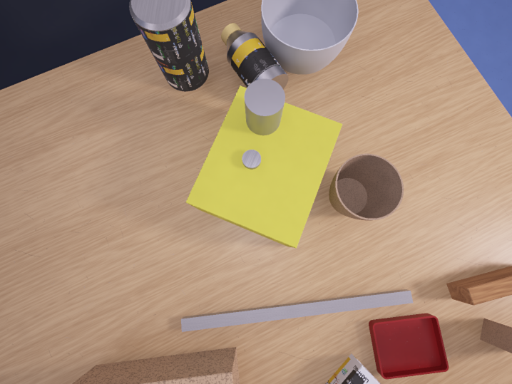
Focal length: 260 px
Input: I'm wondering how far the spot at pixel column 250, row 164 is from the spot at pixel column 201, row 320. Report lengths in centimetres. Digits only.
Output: 20
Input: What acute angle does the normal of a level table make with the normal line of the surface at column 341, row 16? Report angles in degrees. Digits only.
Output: 80
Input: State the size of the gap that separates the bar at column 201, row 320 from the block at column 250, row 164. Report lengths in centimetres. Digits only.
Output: 7
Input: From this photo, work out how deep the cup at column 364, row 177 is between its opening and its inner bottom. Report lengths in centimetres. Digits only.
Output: 7
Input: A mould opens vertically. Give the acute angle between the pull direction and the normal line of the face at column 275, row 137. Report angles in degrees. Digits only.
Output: 0
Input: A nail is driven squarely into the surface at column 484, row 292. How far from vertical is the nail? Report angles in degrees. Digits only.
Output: 0
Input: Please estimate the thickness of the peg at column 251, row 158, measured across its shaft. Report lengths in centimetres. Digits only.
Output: 2
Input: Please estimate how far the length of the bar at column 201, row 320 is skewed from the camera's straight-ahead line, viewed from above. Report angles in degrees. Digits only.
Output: 82
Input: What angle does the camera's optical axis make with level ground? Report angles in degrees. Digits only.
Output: 79
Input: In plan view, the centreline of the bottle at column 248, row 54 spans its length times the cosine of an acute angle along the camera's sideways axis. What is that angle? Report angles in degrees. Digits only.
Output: 56
